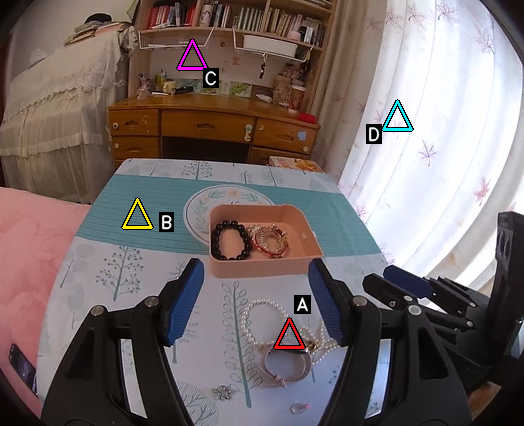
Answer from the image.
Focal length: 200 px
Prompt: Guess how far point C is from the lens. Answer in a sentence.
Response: The depth at point C is 110.8 centimetres.

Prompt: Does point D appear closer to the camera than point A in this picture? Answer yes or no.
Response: No.

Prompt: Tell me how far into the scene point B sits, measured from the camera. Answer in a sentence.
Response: Seen from the camera, point B lies at a depth of 36.5 centimetres.

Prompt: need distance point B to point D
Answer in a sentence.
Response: Taking depth into account, point B and point D are 77.7 centimetres apart.

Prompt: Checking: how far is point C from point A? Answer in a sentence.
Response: The direct distance between point C and point A works out to 163.0 centimetres.

